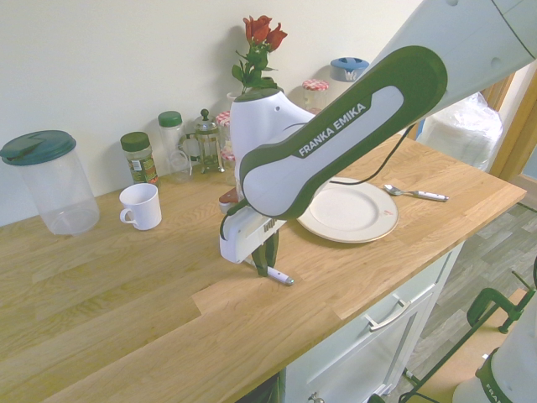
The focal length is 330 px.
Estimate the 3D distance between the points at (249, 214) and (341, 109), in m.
0.257
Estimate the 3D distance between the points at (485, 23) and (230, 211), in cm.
37.0
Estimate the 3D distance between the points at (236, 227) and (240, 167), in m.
0.092
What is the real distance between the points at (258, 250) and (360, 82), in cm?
36.6
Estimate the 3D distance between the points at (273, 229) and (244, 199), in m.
0.097
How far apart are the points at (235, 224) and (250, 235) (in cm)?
4.4
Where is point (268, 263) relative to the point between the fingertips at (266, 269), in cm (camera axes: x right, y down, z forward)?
0.5, -1.1, 0.4
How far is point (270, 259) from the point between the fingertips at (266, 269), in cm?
2.1
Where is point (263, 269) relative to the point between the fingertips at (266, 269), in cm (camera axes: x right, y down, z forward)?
-0.6, -0.6, -3.1
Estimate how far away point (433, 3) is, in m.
0.288
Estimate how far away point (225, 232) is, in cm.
50.7
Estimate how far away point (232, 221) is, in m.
0.513
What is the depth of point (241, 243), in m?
0.524
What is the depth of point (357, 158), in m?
0.331
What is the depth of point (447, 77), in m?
0.280
